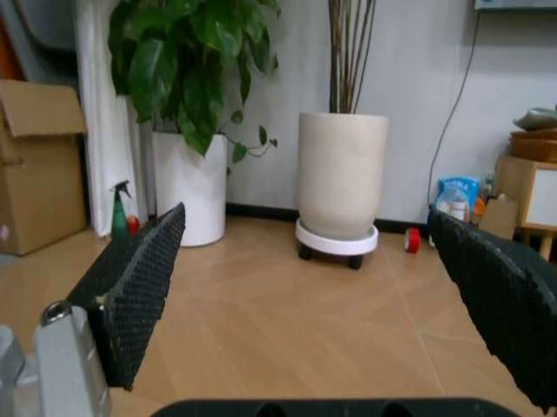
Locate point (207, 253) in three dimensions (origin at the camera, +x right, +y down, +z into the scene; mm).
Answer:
(-329, 150, 1354)

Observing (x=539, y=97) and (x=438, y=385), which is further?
(x=539, y=97)

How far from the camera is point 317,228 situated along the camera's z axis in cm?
126.2

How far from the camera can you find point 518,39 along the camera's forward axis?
1.424 m

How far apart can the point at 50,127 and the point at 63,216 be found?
341 millimetres

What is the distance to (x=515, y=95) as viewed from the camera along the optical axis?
57.58 inches

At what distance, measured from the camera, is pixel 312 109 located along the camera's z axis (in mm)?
1667

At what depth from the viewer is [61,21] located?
4.904 ft

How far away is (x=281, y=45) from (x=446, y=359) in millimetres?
1416

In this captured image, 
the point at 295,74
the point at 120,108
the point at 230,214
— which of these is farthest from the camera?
the point at 230,214

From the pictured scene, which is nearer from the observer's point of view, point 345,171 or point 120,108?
point 345,171

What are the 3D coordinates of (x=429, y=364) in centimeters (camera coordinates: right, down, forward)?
(43.0, 32.2, 78.8)

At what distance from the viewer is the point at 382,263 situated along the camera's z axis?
133.0cm

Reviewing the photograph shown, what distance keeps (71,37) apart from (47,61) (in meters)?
0.158

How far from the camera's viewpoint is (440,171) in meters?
1.583

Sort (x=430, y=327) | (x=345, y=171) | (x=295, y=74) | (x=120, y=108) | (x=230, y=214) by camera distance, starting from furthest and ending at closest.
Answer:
(x=230, y=214) → (x=295, y=74) → (x=120, y=108) → (x=345, y=171) → (x=430, y=327)

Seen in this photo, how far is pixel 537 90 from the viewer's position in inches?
56.81

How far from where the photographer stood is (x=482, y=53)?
1462 mm

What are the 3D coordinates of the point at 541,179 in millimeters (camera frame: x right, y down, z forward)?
(1160, -106, 1224)

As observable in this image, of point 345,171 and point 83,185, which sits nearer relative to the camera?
point 345,171

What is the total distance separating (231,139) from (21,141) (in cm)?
100.8

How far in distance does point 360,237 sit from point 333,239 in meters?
0.123

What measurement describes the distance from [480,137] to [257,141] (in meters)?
1.253
